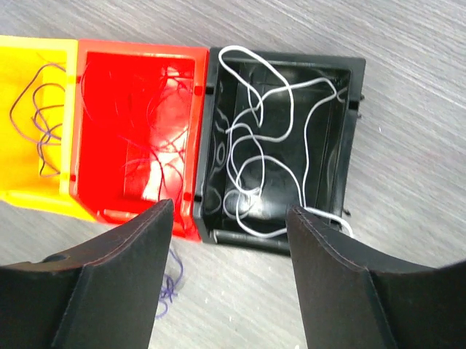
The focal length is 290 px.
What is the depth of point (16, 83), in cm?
30.8
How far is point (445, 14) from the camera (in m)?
0.263
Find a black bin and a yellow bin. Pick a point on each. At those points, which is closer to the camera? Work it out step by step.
Black bin: pixel (214, 188), depth: about 26.4 cm
Yellow bin: pixel (28, 187), depth: about 33.2 cm
Depths: 26.4 < 33.2
Closer to the camera: black bin
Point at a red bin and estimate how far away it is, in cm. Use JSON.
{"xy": [140, 91], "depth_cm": 31.4}
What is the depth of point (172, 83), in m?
0.304
